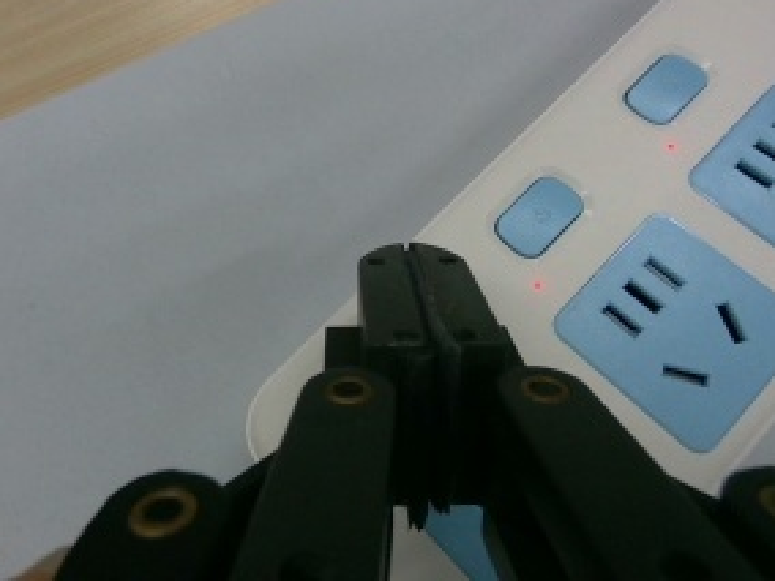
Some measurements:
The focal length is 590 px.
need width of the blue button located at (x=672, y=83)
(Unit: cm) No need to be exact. 1 cm.
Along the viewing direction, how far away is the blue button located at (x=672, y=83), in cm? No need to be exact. 13 cm.
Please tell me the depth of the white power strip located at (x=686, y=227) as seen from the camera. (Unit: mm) 116 mm.
